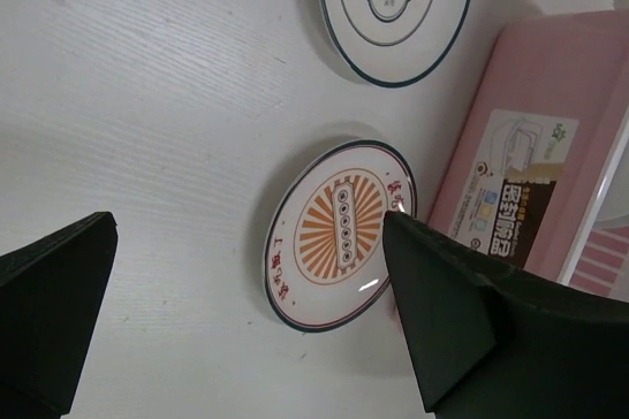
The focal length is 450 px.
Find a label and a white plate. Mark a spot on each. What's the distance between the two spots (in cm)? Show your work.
Label: at (525, 147), depth ≈ 40.7 cm
White plate: at (325, 272), depth ≈ 40.9 cm
Difference in the image plane ≈ 21.5 cm
Depth difference = 40.9 - 40.7 = 0.2 cm
Distance = sqrt(difference in the image plane^2 + depth difference^2) = sqrt(21.5^2 + 0.2^2) = 21.5 cm
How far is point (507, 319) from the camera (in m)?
0.075
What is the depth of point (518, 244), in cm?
39.4
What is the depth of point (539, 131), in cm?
40.1
